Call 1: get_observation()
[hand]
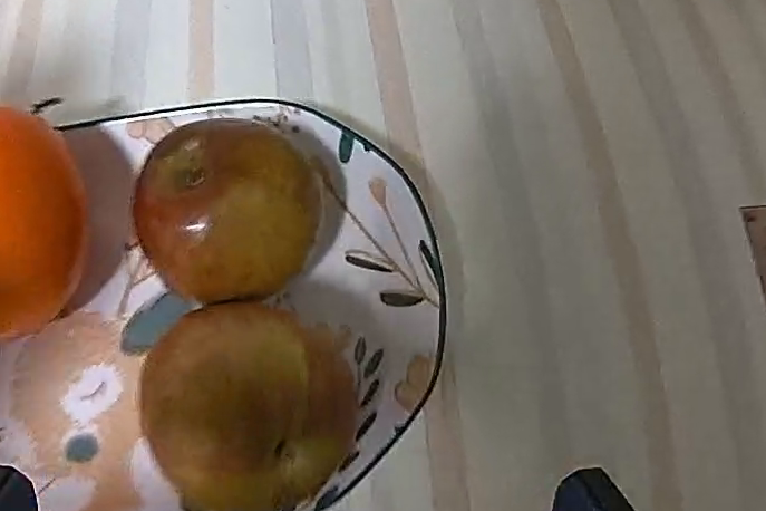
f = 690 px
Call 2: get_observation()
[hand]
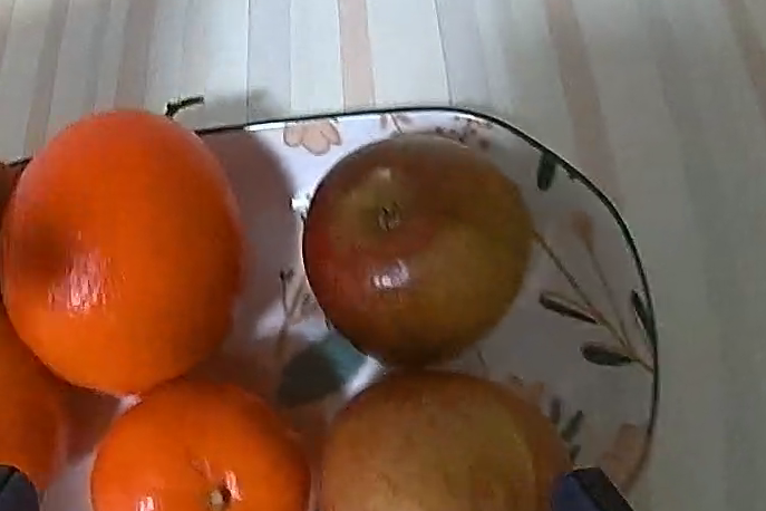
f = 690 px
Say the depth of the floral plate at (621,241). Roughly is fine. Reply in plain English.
Close to 19 cm.
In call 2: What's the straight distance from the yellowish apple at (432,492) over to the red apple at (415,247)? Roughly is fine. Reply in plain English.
I'd say 6 cm.
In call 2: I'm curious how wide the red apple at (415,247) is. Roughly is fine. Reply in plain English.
It measures about 6 cm.
